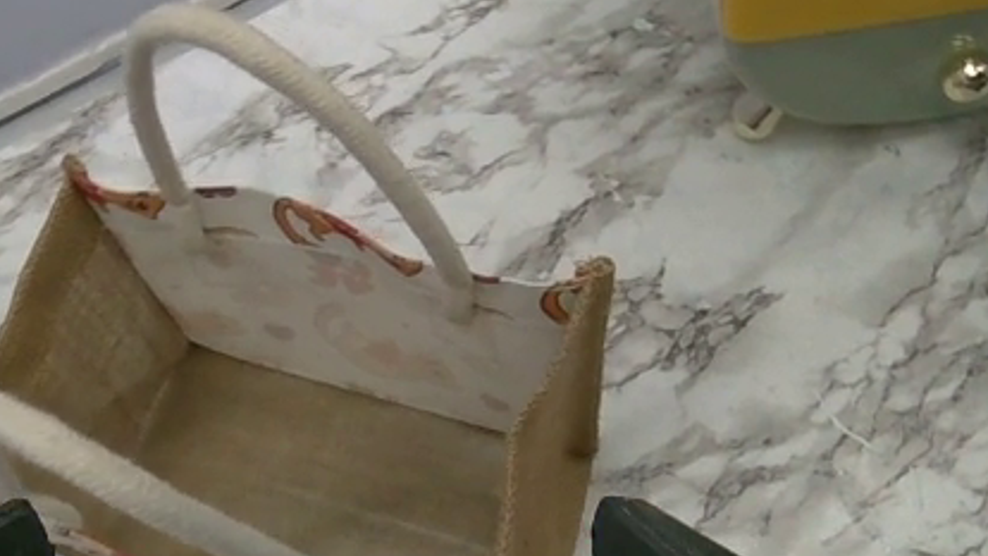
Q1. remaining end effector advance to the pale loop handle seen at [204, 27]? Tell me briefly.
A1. I'd say 5.6 inches.

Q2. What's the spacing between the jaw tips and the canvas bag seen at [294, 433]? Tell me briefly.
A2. Around 12.5 inches, I'd say.

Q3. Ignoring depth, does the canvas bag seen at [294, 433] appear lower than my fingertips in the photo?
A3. No.

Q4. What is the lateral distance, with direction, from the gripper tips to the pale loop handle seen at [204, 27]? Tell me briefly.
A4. Looks like 1.3 inches left.

